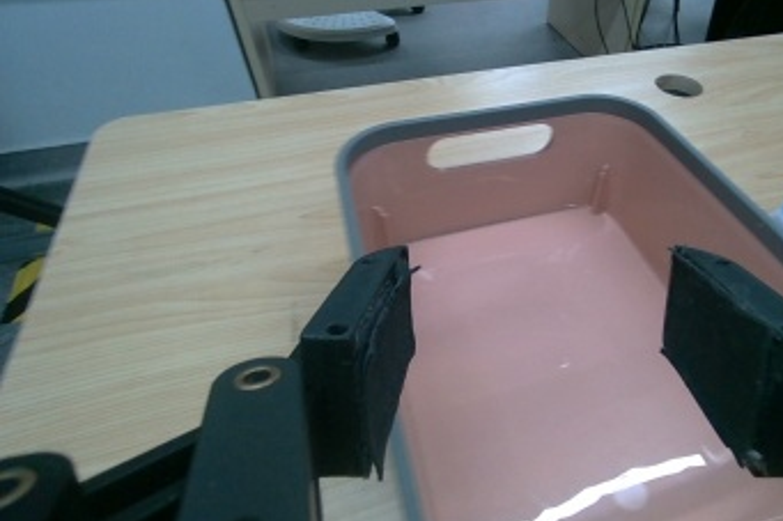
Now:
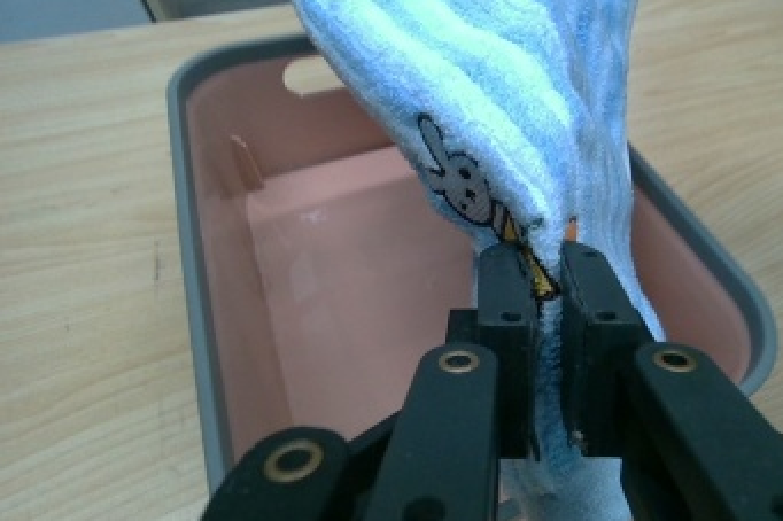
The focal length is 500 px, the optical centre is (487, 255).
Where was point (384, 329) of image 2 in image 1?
[519, 408]
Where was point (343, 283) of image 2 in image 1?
[475, 357]
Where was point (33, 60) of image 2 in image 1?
[187, 127]
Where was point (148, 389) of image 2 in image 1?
hidden
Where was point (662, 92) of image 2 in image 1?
[776, 176]
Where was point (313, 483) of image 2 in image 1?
on the gripper
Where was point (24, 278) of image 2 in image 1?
[177, 331]
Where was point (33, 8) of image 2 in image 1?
[159, 75]
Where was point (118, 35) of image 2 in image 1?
[257, 106]
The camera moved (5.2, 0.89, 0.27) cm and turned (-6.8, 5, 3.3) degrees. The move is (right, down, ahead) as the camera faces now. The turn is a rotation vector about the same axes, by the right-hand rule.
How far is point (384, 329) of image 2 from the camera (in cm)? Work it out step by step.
Same point in image 1: (519, 408)
Lens distortion: small
Corrected for the turn = (519, 408) rotated by (6.8, -5, -3.3) degrees = (482, 344)
Disparity in x = 482 − 384 = 98 px
Pixels from centre = 482 − 487 = -5 px
Depth = (focal length × move right − pixels from centre × move ahead) ÷ disparity = (500 × 5.2 − (-5) × 0.27) ÷ 98 = (2600 − (-1.35)) ÷ 98 = 2601.35 ÷ 98 = 26.5 cm
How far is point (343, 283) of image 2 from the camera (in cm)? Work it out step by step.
Same point in image 1: (475, 357)
Lens distortion: small
Corrected for the turn = (475, 357) rotated by (6.8, -5, -3.3) degrees = (436, 299)
Disparity in x = 436 − 343 = 93 px
Pixels from centre = 436 − 487 = -51 px
Depth = (focal length × move right − pixels from centre × move ahead) ÷ disparity = (500 × 5.2 − (-51) × 0.27) ÷ 93 = (2600 − (-13.77)) ÷ 93 = 2613.77 ÷ 93 = 28.1 cm
